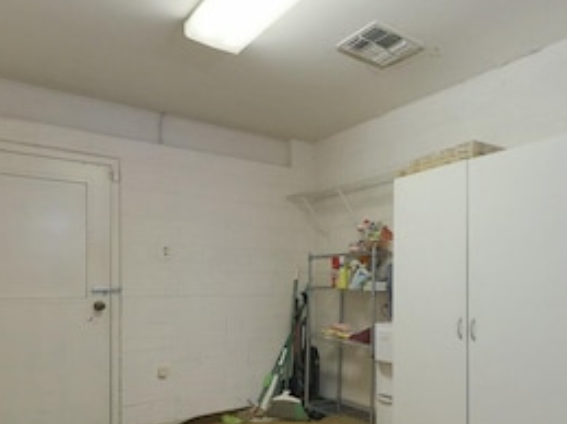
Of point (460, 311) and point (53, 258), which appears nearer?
point (460, 311)

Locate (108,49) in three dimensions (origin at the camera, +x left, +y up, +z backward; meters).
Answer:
(0.89, 0.87, -3.30)

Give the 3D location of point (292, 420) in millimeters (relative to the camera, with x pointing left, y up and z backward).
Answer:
(-107, -1803, -3954)

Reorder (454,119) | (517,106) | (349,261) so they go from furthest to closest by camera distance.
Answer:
(349,261) > (454,119) > (517,106)

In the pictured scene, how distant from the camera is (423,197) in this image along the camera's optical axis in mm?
2645

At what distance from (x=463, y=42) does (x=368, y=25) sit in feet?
1.80

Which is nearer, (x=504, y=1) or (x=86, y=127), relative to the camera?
(x=504, y=1)

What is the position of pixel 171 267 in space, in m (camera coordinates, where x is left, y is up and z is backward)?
(0.80, -0.50, -4.16)

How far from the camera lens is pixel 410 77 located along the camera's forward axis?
321 centimetres

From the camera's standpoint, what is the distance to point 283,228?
4614mm

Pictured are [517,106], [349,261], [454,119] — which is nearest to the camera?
[517,106]

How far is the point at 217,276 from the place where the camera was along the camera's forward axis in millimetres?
4316

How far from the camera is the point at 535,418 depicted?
1829mm

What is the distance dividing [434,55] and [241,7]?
1115 mm

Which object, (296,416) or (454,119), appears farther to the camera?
(296,416)

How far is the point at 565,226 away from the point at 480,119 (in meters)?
1.34

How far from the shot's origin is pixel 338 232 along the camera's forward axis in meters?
4.38

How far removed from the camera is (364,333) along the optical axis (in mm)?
3598

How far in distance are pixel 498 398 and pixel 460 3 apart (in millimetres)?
1932

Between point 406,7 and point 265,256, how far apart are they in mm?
2614

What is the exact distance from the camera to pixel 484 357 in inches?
84.0

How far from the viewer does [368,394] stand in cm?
374

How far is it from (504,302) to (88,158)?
10.4 feet
